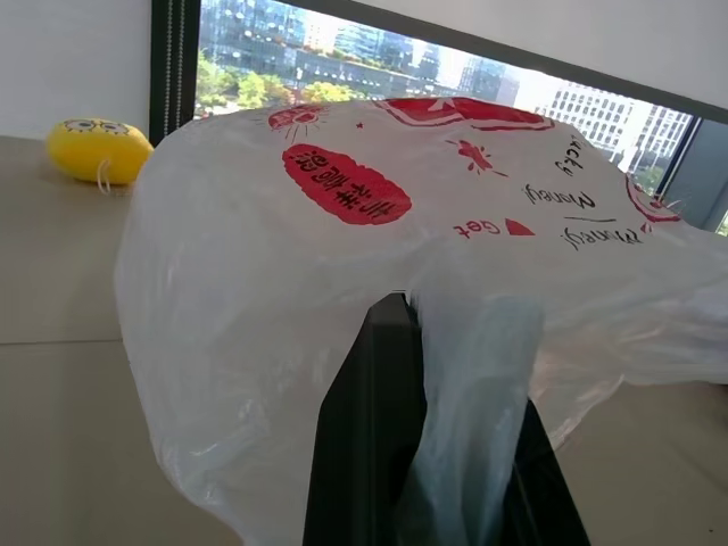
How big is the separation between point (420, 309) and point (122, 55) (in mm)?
599

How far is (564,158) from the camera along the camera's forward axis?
19.9 centimetres

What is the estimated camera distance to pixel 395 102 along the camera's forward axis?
0.657 ft

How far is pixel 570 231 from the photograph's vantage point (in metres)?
0.158

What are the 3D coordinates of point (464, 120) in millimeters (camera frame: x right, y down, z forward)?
(43, -69, 199)

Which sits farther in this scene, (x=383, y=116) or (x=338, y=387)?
(x=383, y=116)

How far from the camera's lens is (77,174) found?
0.364 m

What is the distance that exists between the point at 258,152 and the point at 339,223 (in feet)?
0.184

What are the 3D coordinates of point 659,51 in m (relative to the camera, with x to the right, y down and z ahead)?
(0.591, -0.455, 0.901)

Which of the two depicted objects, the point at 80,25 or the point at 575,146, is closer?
the point at 575,146

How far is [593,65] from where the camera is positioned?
87.7cm

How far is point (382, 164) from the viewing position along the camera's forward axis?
164 millimetres

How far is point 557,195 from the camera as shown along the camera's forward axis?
6.92 inches

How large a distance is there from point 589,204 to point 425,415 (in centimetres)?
14.7

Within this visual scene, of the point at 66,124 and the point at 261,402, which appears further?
the point at 66,124

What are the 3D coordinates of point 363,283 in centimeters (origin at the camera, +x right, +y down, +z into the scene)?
(-0.1, 0.2, 11.5)

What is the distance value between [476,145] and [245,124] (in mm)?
96

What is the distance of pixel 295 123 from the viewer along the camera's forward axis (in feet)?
0.606

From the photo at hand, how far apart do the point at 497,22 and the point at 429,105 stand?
70.0cm

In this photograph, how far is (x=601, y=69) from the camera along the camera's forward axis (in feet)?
2.914

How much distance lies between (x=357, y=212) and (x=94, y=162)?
1.045 ft

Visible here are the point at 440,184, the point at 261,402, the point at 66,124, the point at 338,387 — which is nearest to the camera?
the point at 338,387

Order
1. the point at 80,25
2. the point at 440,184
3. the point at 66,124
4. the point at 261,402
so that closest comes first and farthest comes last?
1. the point at 261,402
2. the point at 440,184
3. the point at 66,124
4. the point at 80,25
